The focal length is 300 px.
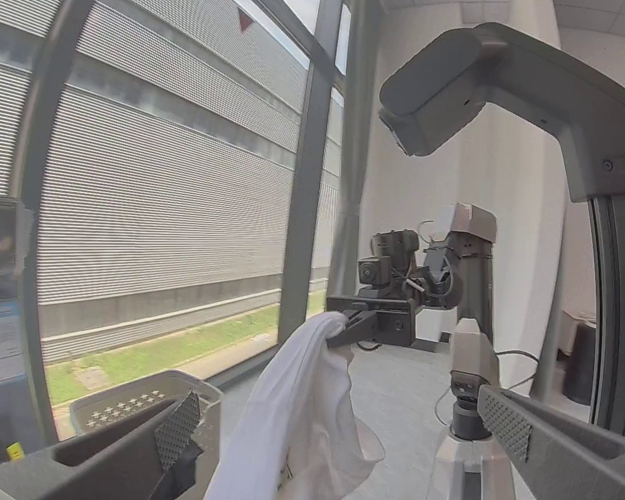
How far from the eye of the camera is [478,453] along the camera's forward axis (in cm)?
43.0

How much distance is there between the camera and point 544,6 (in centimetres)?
106.7

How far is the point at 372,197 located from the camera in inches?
84.78

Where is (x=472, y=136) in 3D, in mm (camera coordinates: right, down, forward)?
(1157, -836, 1926)

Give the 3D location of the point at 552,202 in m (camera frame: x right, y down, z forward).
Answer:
(1.145, -0.229, 1.165)

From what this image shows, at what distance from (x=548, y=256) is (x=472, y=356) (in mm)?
1133

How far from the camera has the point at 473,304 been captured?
0.491 meters

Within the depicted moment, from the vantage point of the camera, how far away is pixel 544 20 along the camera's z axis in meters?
1.078

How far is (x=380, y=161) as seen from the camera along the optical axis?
210.7 centimetres

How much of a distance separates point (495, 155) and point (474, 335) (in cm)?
191.6

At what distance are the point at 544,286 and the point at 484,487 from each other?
49.23 inches

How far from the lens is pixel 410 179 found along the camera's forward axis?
202.6 cm

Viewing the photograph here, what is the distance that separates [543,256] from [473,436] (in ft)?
3.813

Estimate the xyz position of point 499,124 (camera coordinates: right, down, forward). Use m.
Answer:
(1.338, -0.916, 1.826)

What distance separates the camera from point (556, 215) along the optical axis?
1.163m

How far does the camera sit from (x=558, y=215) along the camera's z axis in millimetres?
1159

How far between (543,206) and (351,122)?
1225mm
